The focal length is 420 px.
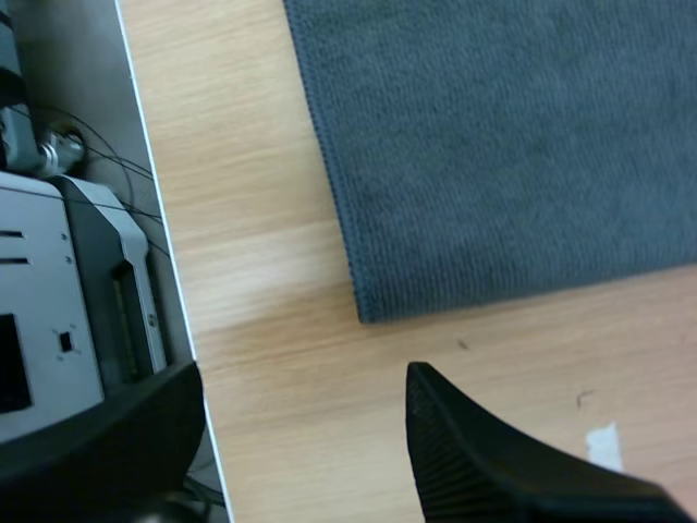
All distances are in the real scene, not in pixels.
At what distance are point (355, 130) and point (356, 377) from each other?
92mm

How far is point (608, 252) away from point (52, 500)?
177 millimetres

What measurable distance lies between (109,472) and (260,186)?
0.340ft

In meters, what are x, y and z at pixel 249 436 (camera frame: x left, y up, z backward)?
(0.040, -0.066, -0.161)

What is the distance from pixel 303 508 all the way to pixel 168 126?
0.153 meters

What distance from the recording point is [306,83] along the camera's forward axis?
5.98 inches

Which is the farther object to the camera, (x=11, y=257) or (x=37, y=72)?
(x=37, y=72)

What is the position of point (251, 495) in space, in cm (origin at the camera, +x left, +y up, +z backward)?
(4.0, -8.9, -16.3)

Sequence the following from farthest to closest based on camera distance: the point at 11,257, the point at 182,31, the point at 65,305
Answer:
the point at 65,305 → the point at 11,257 → the point at 182,31

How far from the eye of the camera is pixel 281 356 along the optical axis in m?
0.160

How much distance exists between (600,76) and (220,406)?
19.0cm

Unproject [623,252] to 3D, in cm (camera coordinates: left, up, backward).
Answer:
(-10.3, 0.5, -16.0)

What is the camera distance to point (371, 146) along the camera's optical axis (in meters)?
0.153

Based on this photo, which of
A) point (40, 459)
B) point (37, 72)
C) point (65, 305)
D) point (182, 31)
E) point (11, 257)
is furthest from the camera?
point (37, 72)

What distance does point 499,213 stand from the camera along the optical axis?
158 mm

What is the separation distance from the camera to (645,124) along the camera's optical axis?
159 mm

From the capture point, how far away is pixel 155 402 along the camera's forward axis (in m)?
0.094

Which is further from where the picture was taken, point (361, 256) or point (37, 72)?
point (37, 72)

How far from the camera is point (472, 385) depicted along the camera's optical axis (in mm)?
164

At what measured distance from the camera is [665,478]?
17.1 centimetres

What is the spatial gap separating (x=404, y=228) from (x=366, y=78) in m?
0.055

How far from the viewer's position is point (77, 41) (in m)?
0.790

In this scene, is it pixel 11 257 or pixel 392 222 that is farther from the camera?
pixel 11 257
